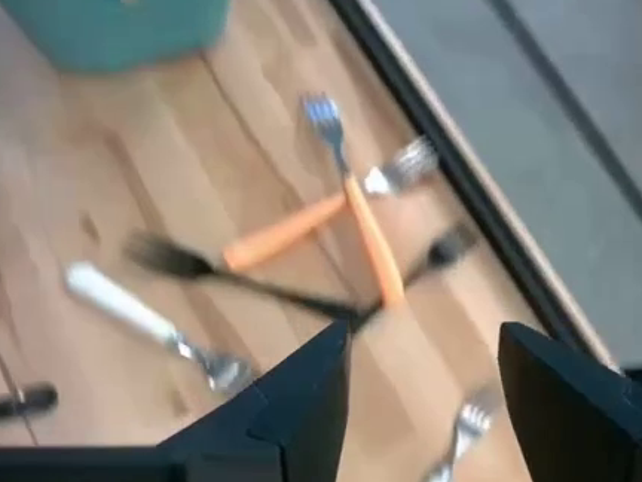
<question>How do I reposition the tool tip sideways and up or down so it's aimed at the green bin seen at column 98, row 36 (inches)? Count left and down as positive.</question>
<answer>[8.8, -3.5]</answer>
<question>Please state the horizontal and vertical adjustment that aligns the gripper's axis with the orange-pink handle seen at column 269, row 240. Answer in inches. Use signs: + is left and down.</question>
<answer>[4.1, 2.2]</answer>
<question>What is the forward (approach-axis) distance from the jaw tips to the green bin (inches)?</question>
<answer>11.3</answer>
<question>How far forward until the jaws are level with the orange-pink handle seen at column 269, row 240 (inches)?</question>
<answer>10.2</answer>
